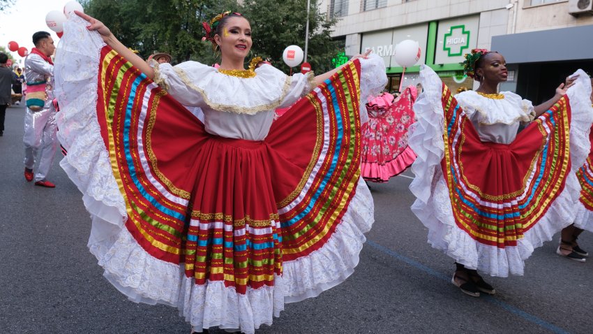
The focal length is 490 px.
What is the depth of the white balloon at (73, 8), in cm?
550.0
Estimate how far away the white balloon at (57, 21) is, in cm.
656.6
